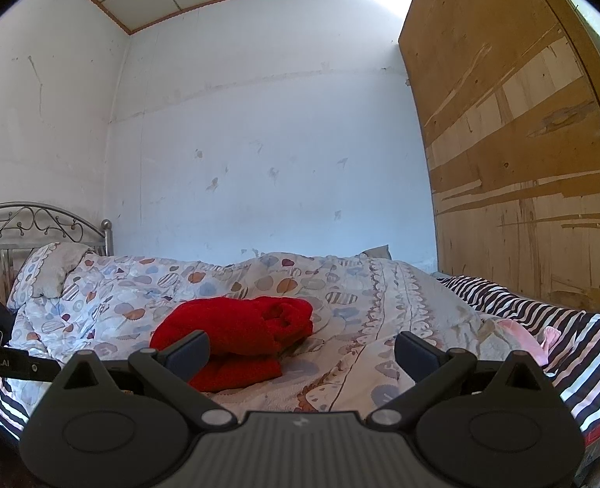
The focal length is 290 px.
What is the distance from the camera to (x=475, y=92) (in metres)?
0.946

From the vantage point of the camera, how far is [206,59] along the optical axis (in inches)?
73.36

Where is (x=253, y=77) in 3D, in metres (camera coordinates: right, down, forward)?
(-0.329, -1.202, 1.820)

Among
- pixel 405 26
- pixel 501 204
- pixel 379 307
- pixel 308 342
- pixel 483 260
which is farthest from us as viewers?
pixel 405 26

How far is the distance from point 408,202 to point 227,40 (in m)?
1.870

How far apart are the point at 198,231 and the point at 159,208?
0.359 meters

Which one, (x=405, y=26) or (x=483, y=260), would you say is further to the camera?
(x=405, y=26)

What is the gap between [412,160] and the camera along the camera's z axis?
1716 mm

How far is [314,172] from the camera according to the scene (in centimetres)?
177.6

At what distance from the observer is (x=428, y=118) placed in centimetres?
153.0

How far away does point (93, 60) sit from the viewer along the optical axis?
1564 millimetres

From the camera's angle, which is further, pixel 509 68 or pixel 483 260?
pixel 483 260

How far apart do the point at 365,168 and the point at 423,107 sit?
563 millimetres

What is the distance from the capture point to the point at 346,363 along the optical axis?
33.9 cm

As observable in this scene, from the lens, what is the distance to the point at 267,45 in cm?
181.6

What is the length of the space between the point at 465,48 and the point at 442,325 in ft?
3.975

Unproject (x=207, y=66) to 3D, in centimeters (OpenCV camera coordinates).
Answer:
(-71.1, -138.7, 186.0)

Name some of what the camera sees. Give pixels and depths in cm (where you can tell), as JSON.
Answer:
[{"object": "garment", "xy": [237, 332], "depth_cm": 34.1}, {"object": "wooden board", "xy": [513, 168], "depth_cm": 80.6}, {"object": "striped sheet", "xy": [533, 309], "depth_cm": 44.3}, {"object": "pink cloth", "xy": [522, 338]}]
